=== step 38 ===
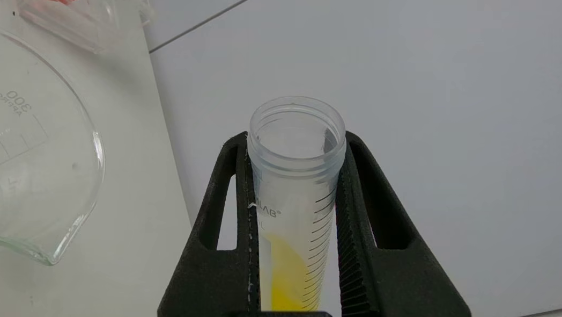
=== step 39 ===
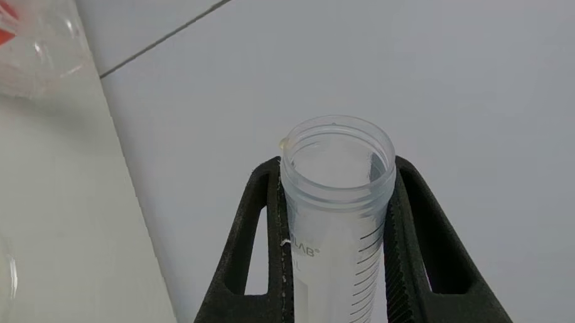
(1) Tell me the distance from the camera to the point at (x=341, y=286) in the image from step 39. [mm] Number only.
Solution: 167
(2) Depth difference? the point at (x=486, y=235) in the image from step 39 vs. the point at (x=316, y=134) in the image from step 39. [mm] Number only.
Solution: 161
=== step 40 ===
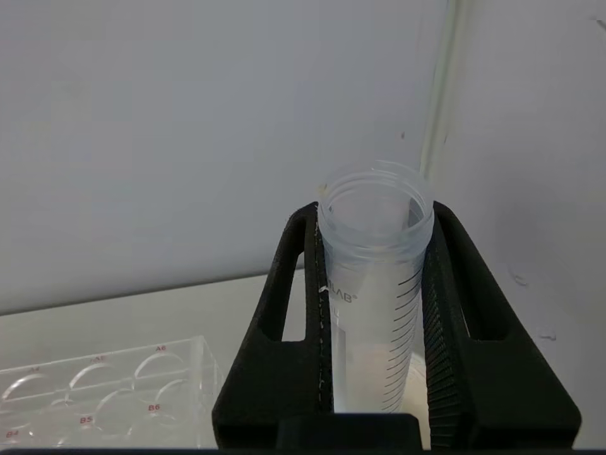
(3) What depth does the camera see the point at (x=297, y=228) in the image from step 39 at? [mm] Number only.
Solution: 156
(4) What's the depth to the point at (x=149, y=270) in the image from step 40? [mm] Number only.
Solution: 377
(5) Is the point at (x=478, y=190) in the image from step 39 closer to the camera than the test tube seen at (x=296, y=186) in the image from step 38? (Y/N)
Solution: N
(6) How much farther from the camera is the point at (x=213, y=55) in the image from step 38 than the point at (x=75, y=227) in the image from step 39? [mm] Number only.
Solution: 67
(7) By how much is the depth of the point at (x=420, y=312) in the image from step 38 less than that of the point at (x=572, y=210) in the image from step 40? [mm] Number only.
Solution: 120
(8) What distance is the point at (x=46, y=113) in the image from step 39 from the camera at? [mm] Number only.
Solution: 379
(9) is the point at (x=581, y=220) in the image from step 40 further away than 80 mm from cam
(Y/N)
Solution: Y
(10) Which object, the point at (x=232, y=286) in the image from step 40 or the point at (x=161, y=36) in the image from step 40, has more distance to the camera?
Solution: point at (x=232, y=286) in the image from step 40
